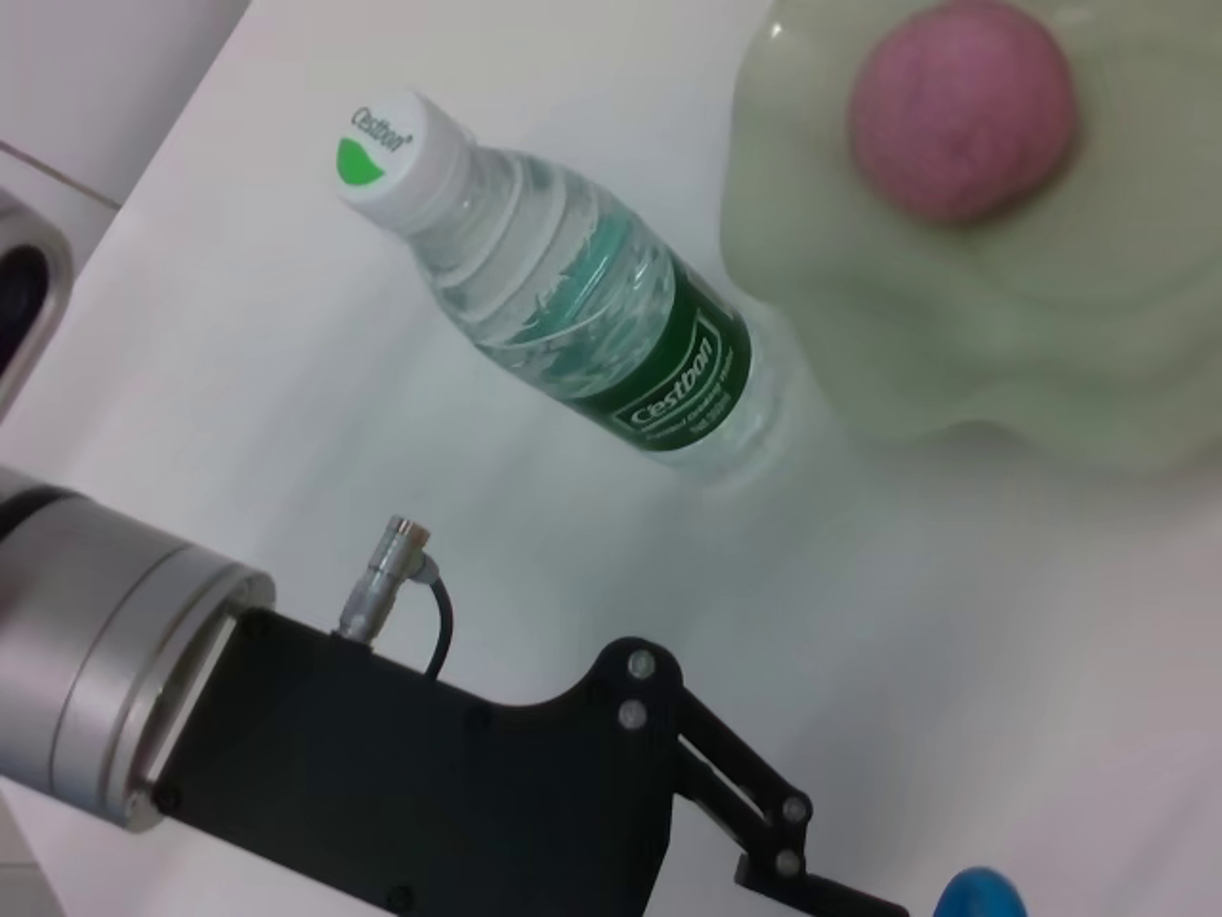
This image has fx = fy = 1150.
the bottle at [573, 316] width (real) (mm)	58
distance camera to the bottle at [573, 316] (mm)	316
